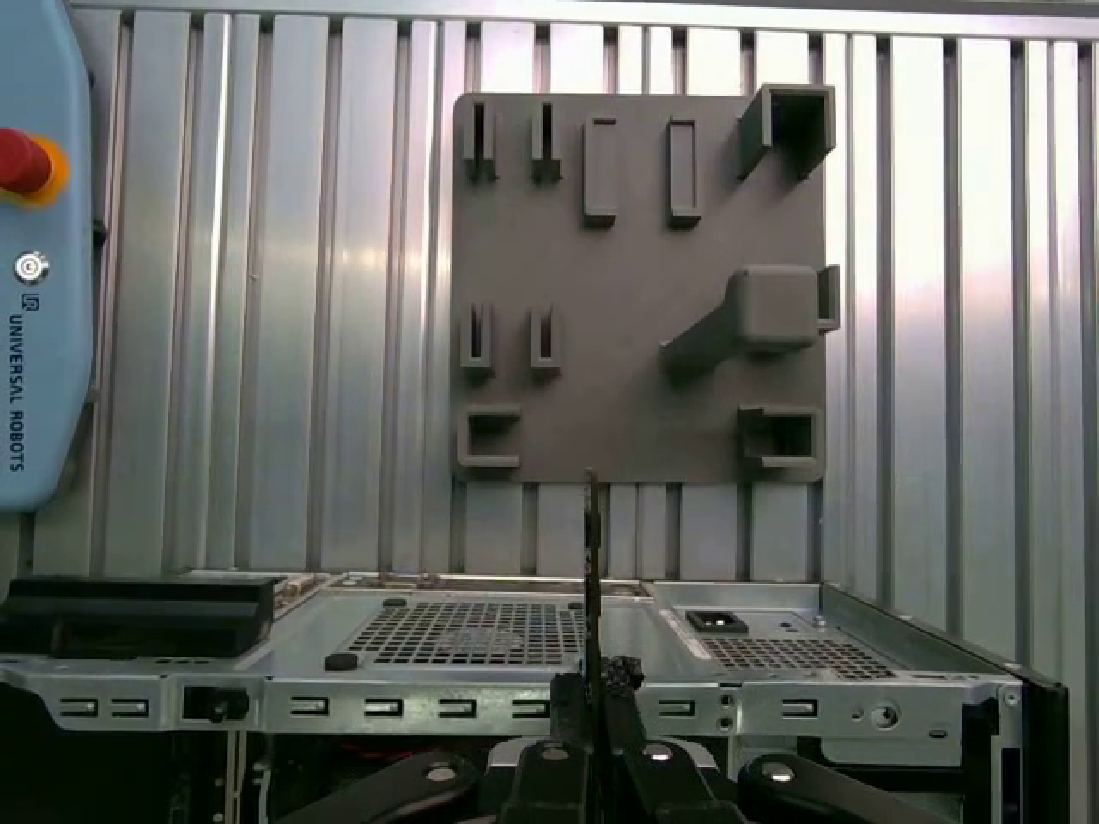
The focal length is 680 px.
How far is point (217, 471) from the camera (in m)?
0.372
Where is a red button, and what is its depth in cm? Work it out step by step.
Pixel: (24, 162)
Edge pixels: (25, 136), (25, 194)
Span in the image = 194 − 136 = 58 px
Actual span ≈ 2.7 cm
Depth = focal length × actual span ÷ span in the image = 680 × 2.7 ÷ 58 = 31.7 cm
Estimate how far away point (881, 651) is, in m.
0.289
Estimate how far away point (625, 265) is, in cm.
37.4
